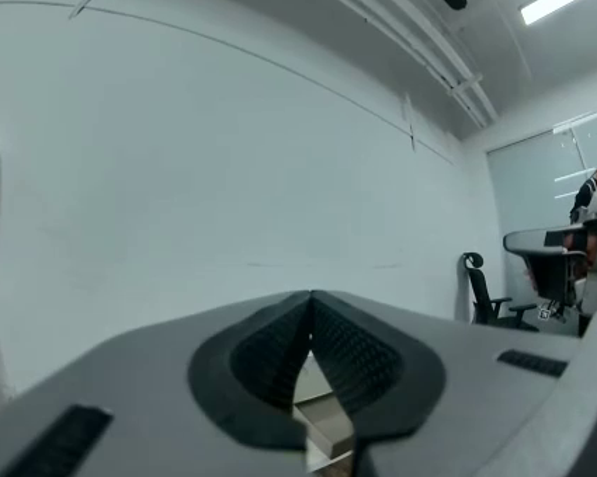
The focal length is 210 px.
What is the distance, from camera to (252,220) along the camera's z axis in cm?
83.4

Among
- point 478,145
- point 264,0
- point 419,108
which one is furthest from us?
point 478,145

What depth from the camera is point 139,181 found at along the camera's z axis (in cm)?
62.7

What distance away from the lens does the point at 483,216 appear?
1978mm

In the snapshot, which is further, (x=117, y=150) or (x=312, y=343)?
(x=117, y=150)

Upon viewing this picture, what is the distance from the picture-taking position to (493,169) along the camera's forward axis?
74.61 inches

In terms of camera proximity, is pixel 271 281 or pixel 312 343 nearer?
pixel 312 343

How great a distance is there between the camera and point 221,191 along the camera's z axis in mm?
775

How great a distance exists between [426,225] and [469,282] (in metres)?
1.076

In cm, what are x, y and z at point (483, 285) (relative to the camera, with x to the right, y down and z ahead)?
(145.4, 44.9, 138.4)

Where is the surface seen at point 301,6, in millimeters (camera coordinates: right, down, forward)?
(0, -1775, 1028)

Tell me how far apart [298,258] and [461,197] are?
210.9cm

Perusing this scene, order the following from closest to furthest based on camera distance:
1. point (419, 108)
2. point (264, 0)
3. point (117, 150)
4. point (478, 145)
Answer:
point (117, 150) < point (264, 0) < point (419, 108) < point (478, 145)

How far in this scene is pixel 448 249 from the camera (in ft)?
5.426

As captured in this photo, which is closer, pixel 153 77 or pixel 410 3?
pixel 153 77

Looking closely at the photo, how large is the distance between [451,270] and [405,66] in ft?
7.312

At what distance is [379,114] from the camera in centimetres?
130.7

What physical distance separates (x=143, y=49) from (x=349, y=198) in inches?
48.84

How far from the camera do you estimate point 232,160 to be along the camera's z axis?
79.4cm

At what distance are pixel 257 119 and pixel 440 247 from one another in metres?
1.658

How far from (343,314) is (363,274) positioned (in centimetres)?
108.0

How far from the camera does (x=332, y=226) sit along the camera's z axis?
1.028 m

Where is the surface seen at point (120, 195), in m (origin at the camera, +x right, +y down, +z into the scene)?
(-0.609, -0.116, 0.596)
